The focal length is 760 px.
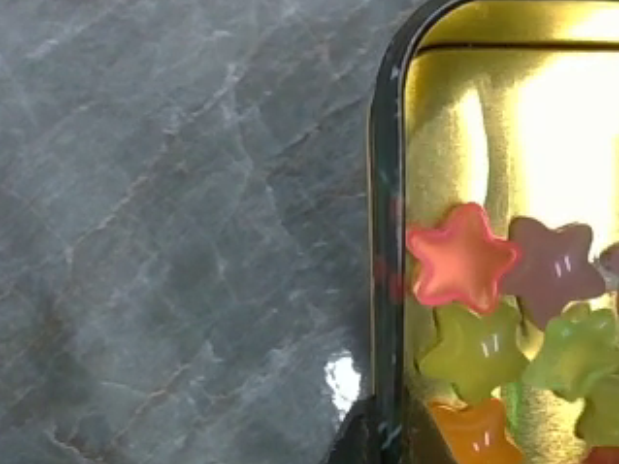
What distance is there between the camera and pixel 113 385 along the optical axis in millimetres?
203

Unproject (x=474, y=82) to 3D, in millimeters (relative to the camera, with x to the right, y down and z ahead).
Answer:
(35, -32, 164)

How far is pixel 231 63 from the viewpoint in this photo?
20.3 cm

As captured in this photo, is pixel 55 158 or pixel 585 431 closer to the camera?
pixel 585 431

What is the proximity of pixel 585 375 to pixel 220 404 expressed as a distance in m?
0.09

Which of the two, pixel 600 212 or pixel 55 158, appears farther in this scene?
pixel 55 158

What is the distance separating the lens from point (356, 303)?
0.19 metres

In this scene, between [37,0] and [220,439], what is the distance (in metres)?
0.12

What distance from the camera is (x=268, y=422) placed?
196 mm

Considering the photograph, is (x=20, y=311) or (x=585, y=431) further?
(x=20, y=311)

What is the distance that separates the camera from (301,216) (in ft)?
0.65

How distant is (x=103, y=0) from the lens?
0.687 feet

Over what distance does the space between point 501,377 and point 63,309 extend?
0.383ft

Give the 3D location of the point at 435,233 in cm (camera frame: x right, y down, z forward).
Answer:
(2.7, 0.1, 16.0)

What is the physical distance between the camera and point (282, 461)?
0.19 m

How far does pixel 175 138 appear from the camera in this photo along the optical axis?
8.04 inches

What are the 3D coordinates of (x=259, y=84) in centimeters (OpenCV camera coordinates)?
(-1.2, -3.7, 20.1)

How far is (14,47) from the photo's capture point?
0.699ft

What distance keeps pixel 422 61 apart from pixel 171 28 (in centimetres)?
7.4

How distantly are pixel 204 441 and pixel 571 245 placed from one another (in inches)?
4.16

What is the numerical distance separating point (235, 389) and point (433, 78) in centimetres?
9.2
